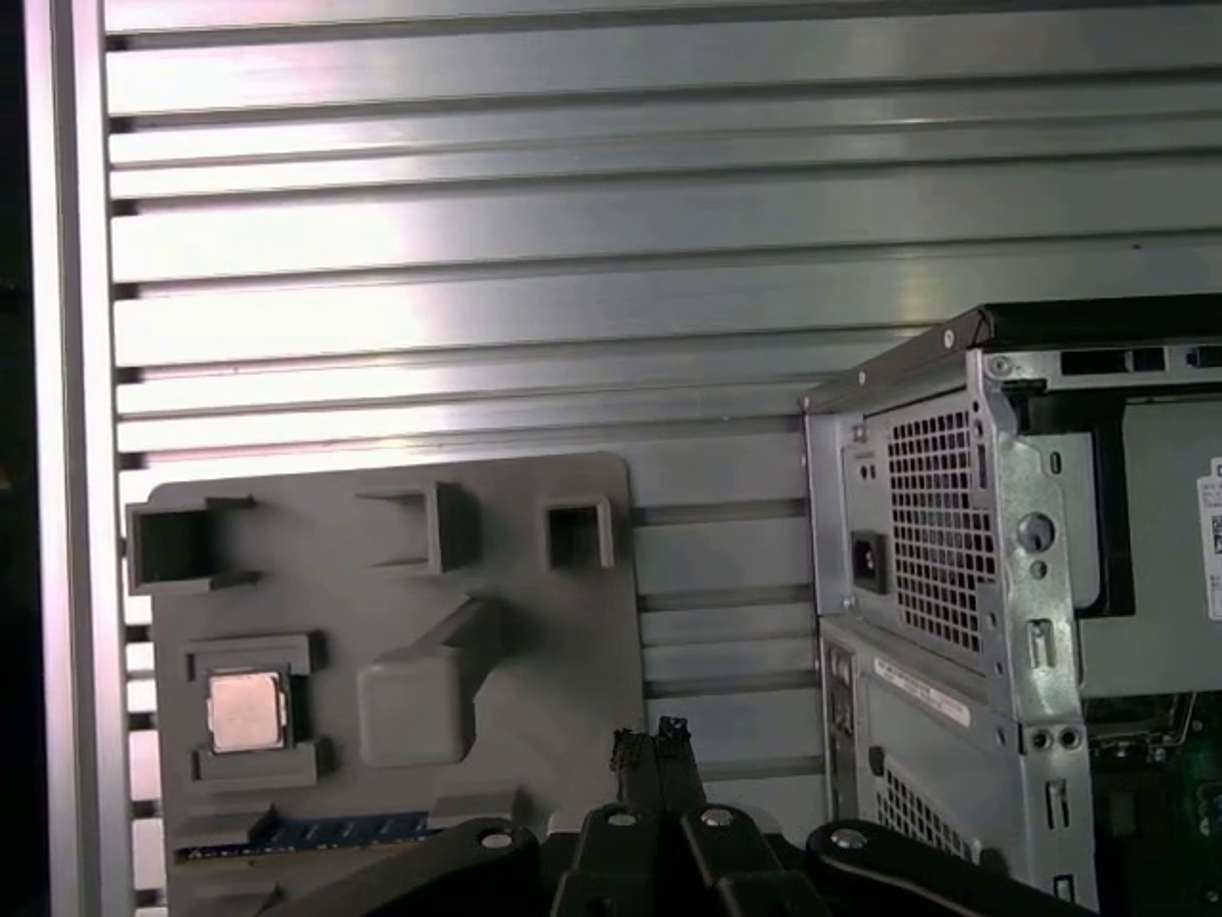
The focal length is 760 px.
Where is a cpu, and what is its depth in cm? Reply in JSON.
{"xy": [245, 713], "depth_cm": 32.7}
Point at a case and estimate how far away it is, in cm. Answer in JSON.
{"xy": [955, 575], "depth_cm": 23.8}
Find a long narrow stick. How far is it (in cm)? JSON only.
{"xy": [308, 831], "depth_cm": 32.9}
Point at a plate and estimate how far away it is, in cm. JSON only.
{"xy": [518, 633], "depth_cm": 34.5}
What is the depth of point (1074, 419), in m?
0.187
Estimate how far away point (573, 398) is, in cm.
35.5
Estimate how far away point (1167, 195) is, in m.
0.365
